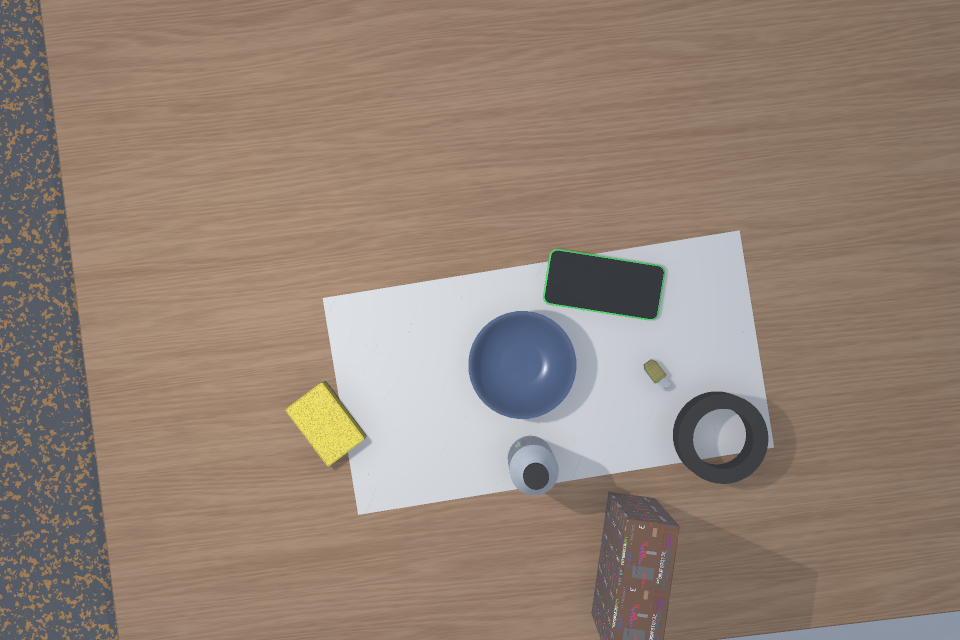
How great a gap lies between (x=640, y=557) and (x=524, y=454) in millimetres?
184

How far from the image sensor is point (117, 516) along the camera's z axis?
170.1 centimetres

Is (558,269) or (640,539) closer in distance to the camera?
(640,539)

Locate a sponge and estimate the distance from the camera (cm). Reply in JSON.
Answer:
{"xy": [326, 423], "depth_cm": 166.0}

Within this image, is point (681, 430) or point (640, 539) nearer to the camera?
point (640, 539)

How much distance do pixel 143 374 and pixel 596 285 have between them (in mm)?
595

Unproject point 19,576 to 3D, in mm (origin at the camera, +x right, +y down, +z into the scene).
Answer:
(-819, 456, 2340)

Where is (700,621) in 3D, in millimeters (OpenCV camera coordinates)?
(285, 390, 1703)

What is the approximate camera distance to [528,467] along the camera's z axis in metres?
1.520

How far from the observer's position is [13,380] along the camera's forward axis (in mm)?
2335

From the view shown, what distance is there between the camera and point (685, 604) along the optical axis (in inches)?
67.03

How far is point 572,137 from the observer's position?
5.555ft

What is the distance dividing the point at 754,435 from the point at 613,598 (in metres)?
0.296

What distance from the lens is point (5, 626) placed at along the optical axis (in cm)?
234.1

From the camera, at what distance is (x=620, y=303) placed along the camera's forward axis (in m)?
1.688

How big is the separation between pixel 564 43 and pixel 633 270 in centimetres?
30.5

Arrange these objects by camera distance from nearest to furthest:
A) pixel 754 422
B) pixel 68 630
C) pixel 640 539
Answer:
1. pixel 640 539
2. pixel 754 422
3. pixel 68 630

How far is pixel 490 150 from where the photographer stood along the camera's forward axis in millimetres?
1694
